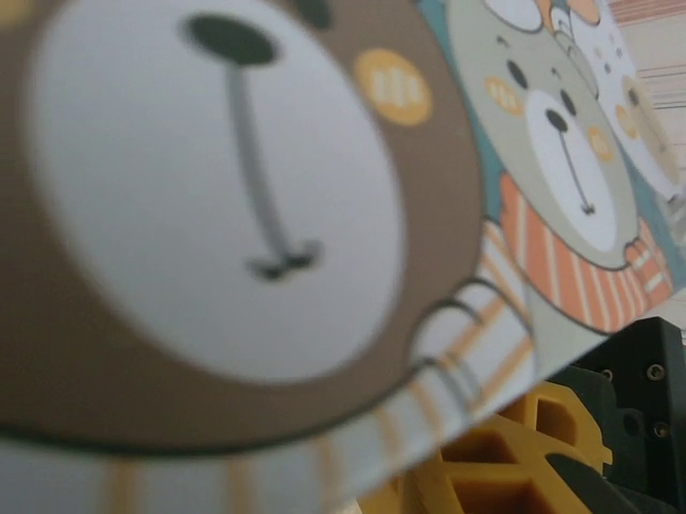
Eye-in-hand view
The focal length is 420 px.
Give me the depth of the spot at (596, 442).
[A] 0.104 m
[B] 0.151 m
[A] 0.104 m
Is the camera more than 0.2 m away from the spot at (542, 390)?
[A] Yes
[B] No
[B] No
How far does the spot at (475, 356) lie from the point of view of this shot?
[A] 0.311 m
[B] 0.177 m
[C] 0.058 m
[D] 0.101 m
[C] 0.058 m
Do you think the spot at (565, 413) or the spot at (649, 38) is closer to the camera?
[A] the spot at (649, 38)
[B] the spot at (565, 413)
[B] the spot at (565, 413)
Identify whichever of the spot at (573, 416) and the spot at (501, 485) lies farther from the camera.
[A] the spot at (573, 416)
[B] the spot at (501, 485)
[A] the spot at (573, 416)
